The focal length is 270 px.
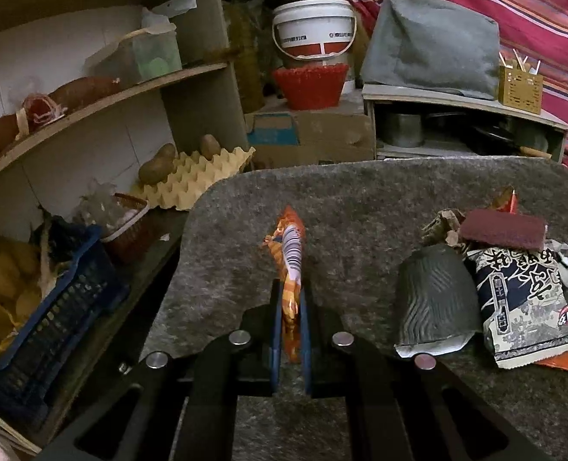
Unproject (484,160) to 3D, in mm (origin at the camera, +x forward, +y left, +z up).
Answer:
(369, -363, 124)

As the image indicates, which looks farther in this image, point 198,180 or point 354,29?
point 354,29

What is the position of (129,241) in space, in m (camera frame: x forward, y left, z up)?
(0.433, 0.286, -0.022)

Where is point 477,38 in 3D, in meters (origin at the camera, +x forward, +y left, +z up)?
(0.489, -0.597, 0.591)

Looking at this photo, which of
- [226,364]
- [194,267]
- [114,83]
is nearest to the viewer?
[226,364]

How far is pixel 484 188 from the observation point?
31.3 centimetres

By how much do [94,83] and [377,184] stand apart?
503mm

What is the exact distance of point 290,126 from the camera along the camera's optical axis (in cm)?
69.5

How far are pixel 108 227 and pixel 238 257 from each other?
0.280 meters

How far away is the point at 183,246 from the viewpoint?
32.5 cm

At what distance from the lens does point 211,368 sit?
63mm

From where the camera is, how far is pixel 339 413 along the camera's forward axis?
0.482 feet

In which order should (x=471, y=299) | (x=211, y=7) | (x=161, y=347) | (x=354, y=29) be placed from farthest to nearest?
(x=354, y=29) → (x=211, y=7) → (x=161, y=347) → (x=471, y=299)

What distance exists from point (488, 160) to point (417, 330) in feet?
1.351

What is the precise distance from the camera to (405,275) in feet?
0.601

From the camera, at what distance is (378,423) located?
4.3 centimetres

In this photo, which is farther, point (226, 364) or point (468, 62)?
point (468, 62)

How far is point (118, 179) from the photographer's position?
60.0 cm

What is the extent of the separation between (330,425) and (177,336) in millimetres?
152

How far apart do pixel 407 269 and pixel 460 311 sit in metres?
0.053

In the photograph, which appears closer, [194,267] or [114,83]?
[194,267]

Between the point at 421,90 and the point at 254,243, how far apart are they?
781 millimetres

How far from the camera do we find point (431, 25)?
0.538 m
